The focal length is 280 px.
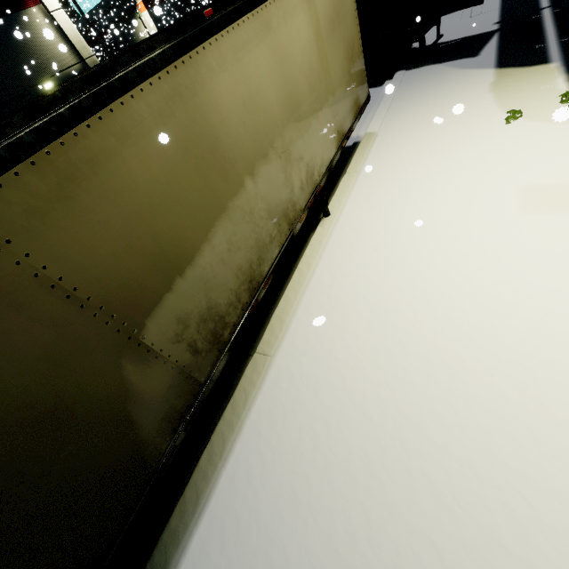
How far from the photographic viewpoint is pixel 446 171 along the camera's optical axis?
5730 millimetres

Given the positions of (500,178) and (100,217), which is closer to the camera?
(100,217)

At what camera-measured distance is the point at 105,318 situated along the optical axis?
90.4 inches

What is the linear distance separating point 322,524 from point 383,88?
1233cm

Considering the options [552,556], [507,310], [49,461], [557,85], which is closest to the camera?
[49,461]

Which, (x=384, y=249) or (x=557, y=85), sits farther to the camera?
(x=557, y=85)

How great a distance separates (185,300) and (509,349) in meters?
3.70

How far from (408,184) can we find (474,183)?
3.80 feet

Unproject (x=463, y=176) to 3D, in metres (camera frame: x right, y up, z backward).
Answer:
(3.43, 2.07, -5.44)

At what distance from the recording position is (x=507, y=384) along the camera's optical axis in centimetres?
309

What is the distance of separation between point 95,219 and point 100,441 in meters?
1.81

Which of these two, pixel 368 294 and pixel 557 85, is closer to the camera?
pixel 368 294

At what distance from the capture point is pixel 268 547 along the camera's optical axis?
9.71 feet

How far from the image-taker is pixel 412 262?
15.0ft

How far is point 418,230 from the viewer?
197 inches

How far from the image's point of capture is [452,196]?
5219mm

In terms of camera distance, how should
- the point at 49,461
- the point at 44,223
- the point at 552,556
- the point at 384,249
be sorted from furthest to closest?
the point at 384,249 > the point at 552,556 > the point at 49,461 > the point at 44,223

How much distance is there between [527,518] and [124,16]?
6504 centimetres

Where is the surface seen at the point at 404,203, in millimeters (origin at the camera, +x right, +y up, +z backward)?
(2362, 1595, -5578)

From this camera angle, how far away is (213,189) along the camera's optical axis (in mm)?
3123

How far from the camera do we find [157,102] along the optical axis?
2.49 meters

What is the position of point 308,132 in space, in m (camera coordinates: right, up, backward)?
(0.41, 2.54, -4.73)

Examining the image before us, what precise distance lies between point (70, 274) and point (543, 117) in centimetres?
831
